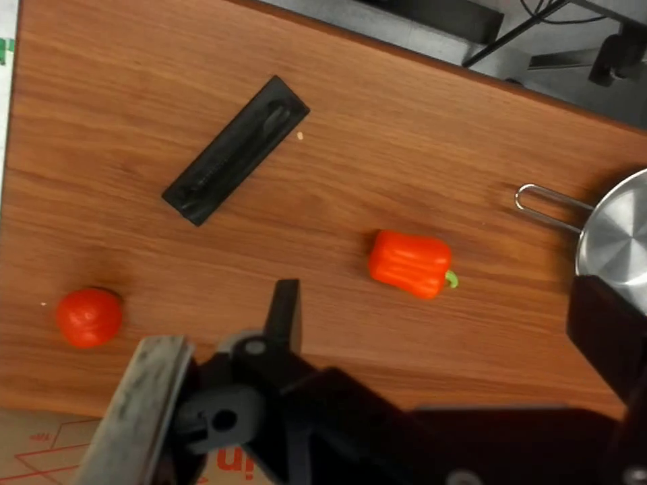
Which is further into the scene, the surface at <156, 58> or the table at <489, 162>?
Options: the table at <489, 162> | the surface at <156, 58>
the table at <489, 162>
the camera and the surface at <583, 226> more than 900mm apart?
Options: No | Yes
No
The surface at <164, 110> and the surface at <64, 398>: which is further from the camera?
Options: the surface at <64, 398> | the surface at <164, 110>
the surface at <64, 398>
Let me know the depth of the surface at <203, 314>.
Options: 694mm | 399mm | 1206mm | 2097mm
399mm
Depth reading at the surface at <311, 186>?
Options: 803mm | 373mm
373mm
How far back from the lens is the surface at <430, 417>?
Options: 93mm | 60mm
93mm
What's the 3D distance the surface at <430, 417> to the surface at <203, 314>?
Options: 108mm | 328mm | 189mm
328mm
